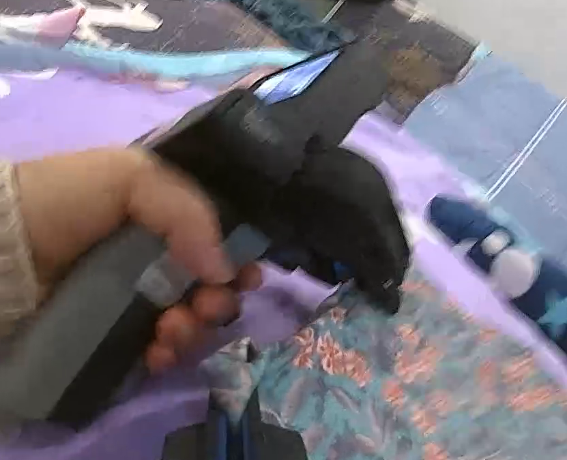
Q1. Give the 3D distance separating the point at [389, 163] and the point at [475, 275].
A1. 25.3 centimetres

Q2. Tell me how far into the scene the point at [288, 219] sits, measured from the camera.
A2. 16.6 centimetres

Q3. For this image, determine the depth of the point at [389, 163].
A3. 63.0 centimetres

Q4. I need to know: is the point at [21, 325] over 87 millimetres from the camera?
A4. yes

